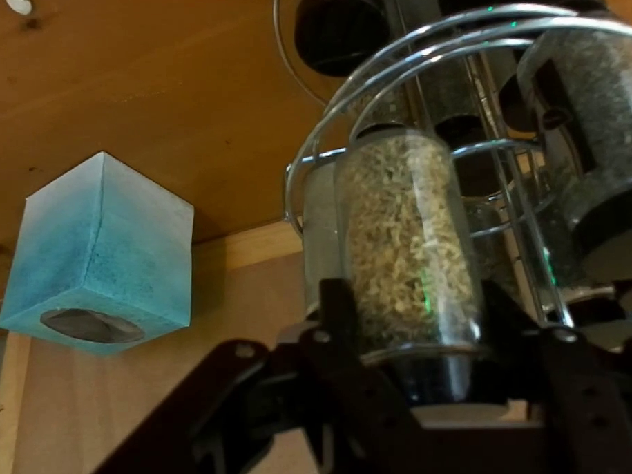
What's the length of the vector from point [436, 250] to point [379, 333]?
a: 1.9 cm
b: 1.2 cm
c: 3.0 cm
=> c: 3.0 cm
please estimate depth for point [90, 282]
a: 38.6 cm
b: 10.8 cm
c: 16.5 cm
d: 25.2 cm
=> a: 38.6 cm
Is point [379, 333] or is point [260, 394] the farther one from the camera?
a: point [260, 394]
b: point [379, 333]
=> b: point [379, 333]
